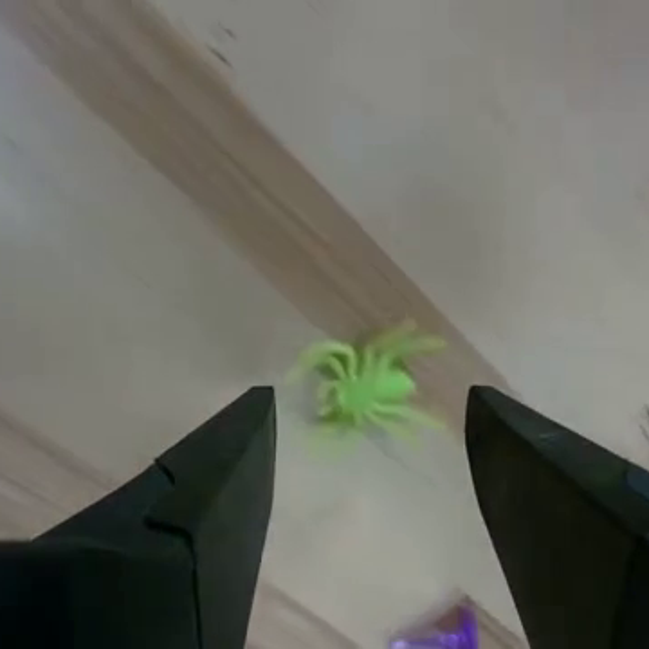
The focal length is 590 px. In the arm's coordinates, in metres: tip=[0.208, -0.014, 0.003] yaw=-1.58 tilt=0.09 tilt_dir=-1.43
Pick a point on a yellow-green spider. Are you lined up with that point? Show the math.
Yellow-green spider: at (366, 386)
Going straight down, the gripper lands at: (375, 386)
Gap right in the picture ≈ -0.001 m
Gap up in the picture ≈ 0.000 m
Picture right, in the arm's axes = (cos(yaw), sin(yaw)) = (cos(-1.58), sin(-1.58)) = (-0.009, -1.000)
Picture up, in the arm's axes = (-sin(yaw), cos(yaw)) = (1.000, -0.009)
Move = gap right · picture right + gap up · picture up = -0.001 · (-0.009, -1.000) + 0.000 · (1.000, -0.009) = (0.000, 0.001) m
New position = tip + move = (0.208, -0.014) + (0.000, 0.001) = (0.208, -0.013) m
Distance to move = √(0.000² + 0.001²) = 0.001 m
Lined up (within 0.02 m)? 0.001 < 0.02, so yes
